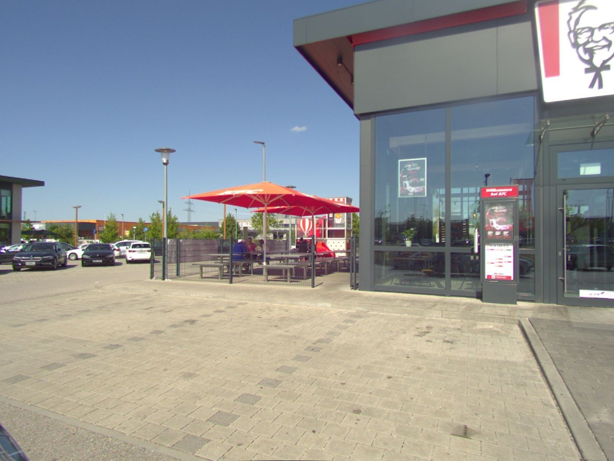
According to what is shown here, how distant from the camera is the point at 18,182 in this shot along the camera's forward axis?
46805 millimetres

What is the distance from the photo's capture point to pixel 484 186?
773cm

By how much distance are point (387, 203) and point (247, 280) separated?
5.09m

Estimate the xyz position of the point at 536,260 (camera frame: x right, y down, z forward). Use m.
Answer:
(4.46, 0.56, 7.69)

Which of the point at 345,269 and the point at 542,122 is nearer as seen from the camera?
the point at 542,122

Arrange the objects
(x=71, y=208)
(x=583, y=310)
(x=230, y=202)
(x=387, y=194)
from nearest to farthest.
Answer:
(x=583, y=310) → (x=387, y=194) → (x=230, y=202) → (x=71, y=208)

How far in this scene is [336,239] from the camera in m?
24.0

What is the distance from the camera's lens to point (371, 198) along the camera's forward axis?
8981 millimetres

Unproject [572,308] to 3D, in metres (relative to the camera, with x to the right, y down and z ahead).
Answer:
(4.70, 1.34, 7.04)

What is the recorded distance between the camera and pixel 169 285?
10432 millimetres

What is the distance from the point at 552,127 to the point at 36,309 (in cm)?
1065

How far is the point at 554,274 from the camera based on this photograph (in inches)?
299

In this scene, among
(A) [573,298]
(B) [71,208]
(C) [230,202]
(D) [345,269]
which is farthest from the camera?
(B) [71,208]

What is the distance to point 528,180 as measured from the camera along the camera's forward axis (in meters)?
30.4

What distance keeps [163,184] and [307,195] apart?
14.9 ft

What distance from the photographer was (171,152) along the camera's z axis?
12224 millimetres

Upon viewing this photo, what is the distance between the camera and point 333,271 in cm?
1541

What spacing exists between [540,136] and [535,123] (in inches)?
11.2

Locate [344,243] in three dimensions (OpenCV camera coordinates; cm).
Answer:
(219, 74, 2253)

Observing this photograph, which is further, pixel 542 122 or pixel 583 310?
pixel 542 122

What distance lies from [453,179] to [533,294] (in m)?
2.70

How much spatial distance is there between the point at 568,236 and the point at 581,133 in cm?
191

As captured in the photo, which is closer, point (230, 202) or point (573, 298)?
point (573, 298)
